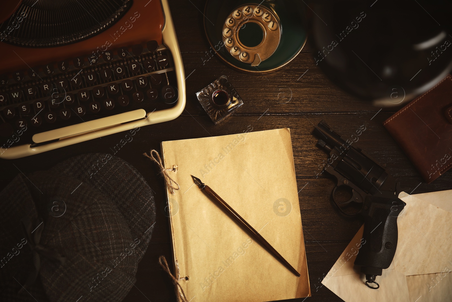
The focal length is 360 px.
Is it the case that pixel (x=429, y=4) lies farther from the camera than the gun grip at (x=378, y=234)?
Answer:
nope
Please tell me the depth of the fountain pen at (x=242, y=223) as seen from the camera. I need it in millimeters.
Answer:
422 mm
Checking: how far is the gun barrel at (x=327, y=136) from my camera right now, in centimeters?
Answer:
42.4 cm
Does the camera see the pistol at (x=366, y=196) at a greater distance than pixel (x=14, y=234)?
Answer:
yep
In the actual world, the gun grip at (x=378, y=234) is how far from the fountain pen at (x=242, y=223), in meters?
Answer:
0.152 m
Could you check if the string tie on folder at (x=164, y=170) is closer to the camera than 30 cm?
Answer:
nope
